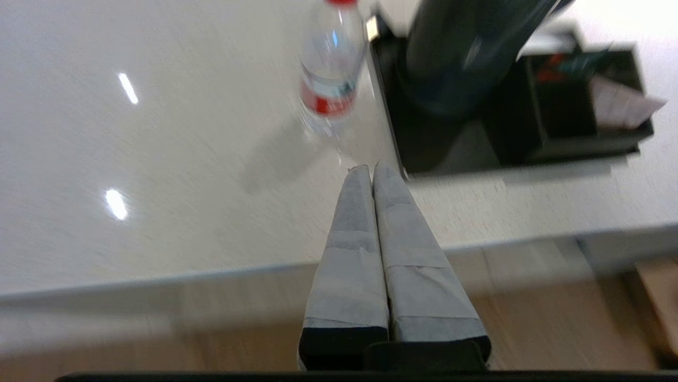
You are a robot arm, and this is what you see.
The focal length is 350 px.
Need the closer of the spot at column 139, row 41 and the spot at column 186, row 225 to the camera.
Answer: The spot at column 186, row 225.
Need the closer of the spot at column 585, row 302 and the spot at column 576, row 59 to the camera.
Answer: The spot at column 576, row 59.
Need the closer of the spot at column 47, row 17 and the spot at column 61, row 237 to the camera.
Answer: The spot at column 61, row 237.
